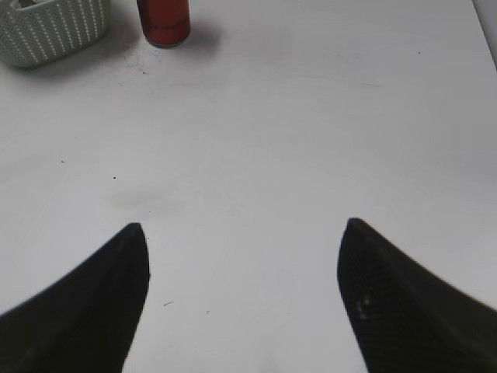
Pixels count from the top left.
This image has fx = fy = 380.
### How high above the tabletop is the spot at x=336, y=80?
0.0 cm

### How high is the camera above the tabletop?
31.0 cm

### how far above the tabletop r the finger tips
19.3 cm

